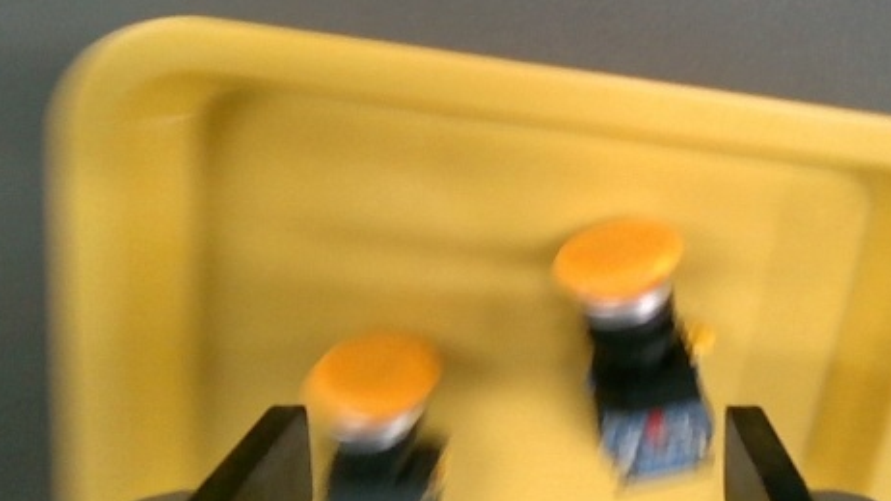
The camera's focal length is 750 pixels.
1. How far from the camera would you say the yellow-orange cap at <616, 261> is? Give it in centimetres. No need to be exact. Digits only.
23
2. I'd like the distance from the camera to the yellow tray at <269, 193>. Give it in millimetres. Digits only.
234
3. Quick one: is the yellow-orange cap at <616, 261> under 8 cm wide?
yes
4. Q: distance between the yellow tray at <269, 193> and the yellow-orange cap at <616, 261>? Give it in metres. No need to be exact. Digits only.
0.11
